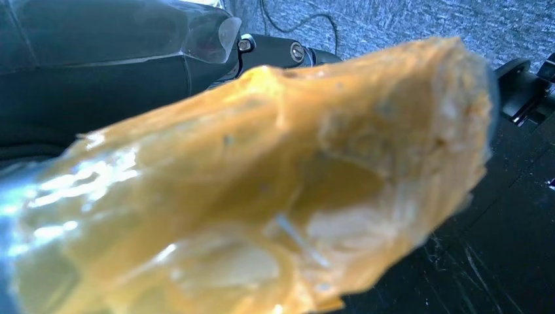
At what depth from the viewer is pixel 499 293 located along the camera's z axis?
70 mm

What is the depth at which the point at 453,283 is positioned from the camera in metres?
0.07

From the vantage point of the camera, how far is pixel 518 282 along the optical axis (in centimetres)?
7.1

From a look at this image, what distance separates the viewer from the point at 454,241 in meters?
0.08

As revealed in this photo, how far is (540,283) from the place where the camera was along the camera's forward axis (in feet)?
0.23

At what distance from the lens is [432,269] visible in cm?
7.3

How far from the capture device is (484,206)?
82 mm

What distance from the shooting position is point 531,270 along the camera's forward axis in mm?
73

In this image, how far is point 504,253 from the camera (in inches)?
2.96
